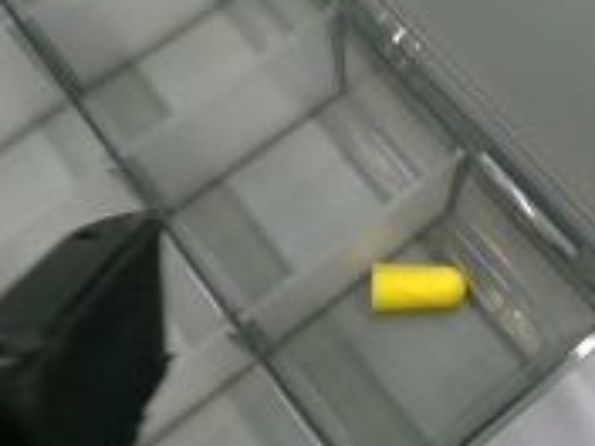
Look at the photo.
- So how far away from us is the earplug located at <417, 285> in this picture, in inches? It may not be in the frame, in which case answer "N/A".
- 7.4 inches
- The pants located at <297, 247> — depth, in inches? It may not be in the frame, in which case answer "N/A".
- N/A
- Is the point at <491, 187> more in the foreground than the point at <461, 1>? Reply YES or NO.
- YES
